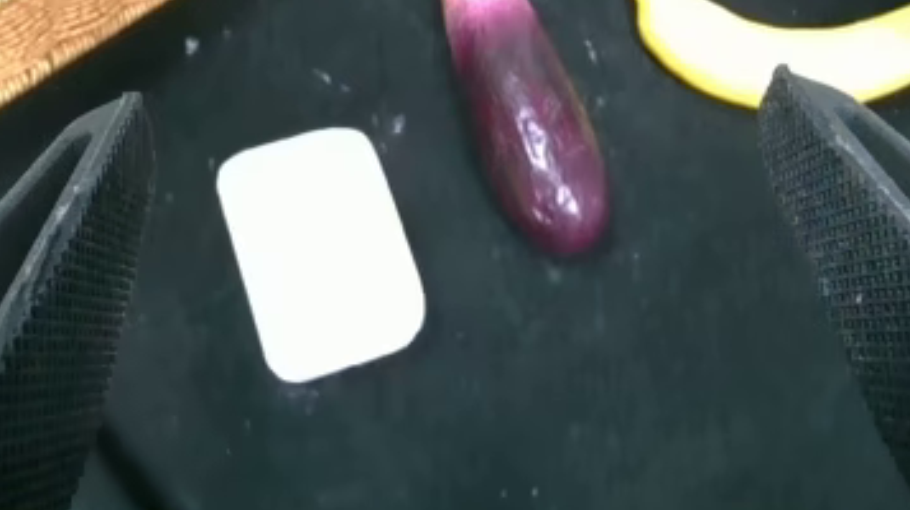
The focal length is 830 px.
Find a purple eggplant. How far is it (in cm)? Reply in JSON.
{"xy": [526, 113], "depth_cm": 31.7}
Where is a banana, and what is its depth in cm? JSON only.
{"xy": [873, 54], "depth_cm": 37.4}
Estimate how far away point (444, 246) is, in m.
0.33
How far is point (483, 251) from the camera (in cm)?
32.8
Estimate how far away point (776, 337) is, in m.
0.34
